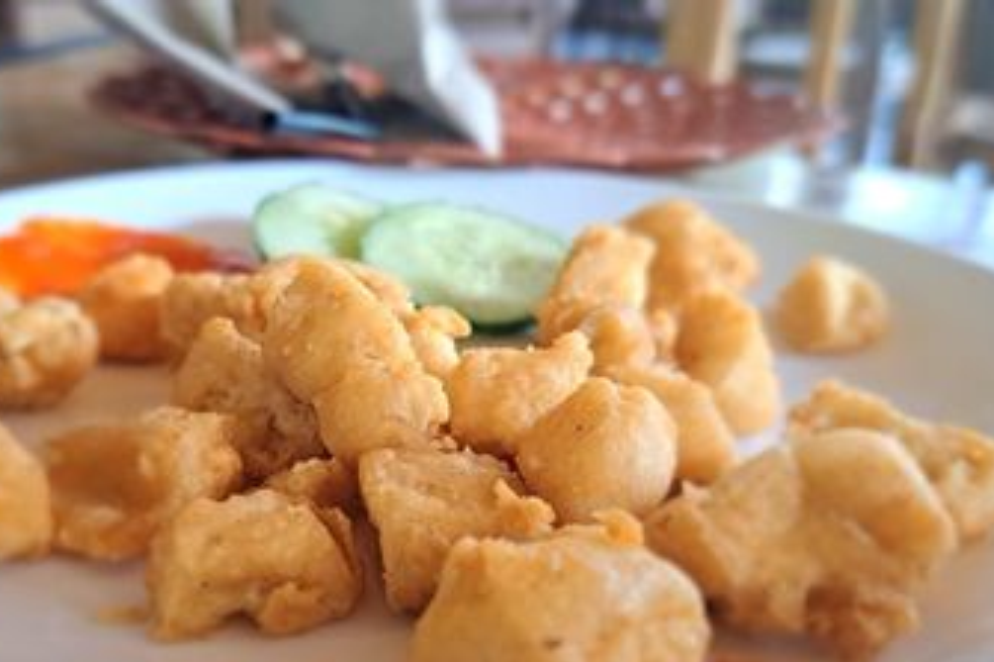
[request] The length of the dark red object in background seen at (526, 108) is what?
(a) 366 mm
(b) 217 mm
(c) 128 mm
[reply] b
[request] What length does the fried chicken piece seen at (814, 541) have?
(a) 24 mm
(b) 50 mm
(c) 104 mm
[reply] b
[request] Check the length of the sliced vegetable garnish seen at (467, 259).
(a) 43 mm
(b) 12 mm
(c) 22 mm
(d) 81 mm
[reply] a
